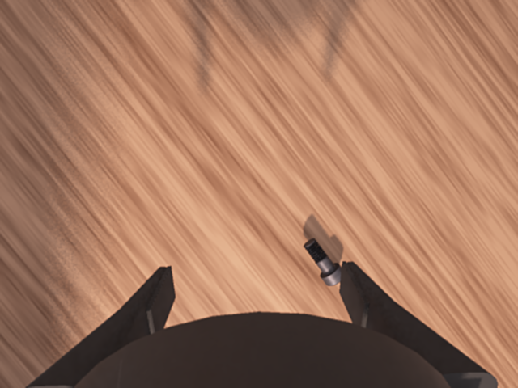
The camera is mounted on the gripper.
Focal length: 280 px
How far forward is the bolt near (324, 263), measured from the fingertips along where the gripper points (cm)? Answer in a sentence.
Along the tool axis, the bolt near (324, 263) sits beyond the tool tip by 6.0 centimetres.

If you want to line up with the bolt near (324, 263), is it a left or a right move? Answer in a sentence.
Relative to my fingers, the bolt near (324, 263) is on my right.

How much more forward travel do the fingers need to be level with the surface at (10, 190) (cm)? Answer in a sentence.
In the pointing direction, the distance still to close between the jaws and the surface at (10, 190) is 7.7 centimetres.

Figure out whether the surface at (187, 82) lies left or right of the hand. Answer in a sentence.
The surface at (187, 82) is positioned to the gripper's left.

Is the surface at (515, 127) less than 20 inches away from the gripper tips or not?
Yes.

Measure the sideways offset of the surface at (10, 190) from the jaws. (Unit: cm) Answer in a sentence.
Measured left/right from the fingertips, the surface at (10, 190) sits 15.7 centimetres to the left.

